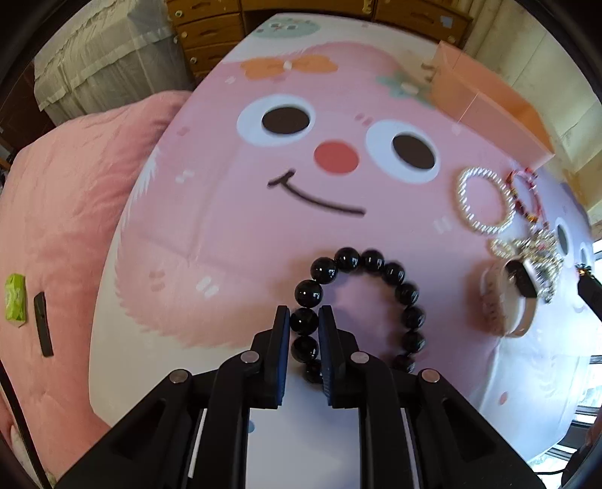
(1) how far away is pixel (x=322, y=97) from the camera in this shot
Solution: 18.0 centimeters
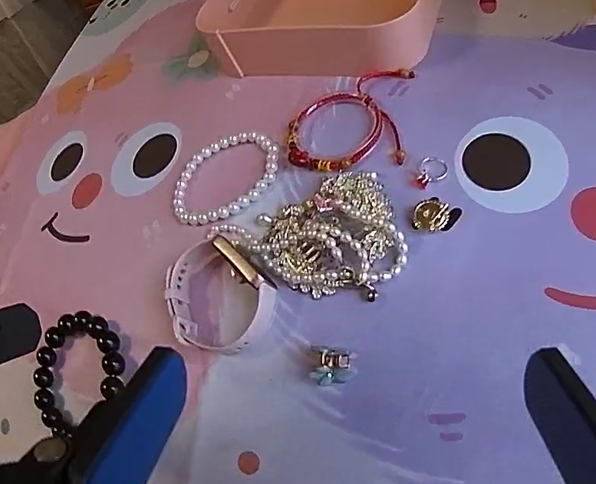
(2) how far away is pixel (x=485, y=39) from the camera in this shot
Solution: 29.1 centimeters
